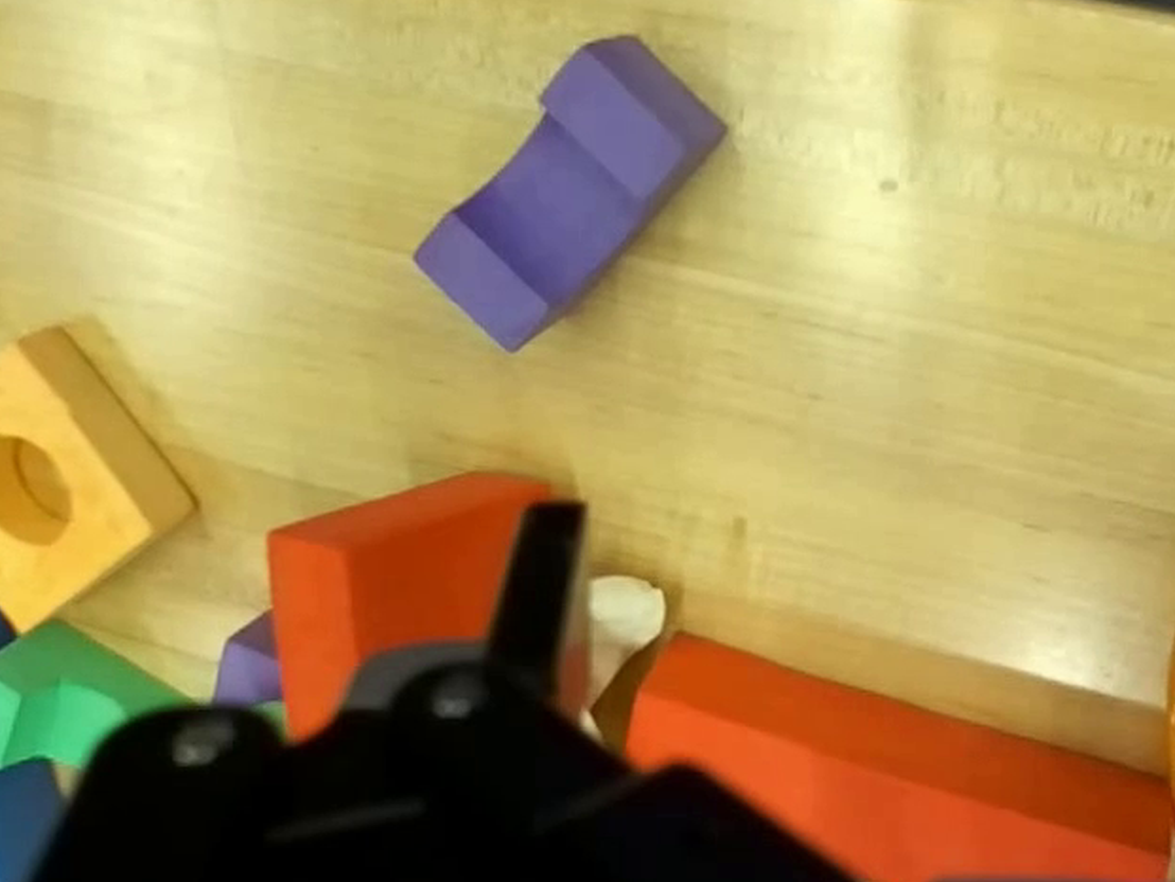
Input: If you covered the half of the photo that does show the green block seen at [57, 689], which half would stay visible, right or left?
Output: right
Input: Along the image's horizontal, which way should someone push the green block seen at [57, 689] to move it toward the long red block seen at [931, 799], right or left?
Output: right
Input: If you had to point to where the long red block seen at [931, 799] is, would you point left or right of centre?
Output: right
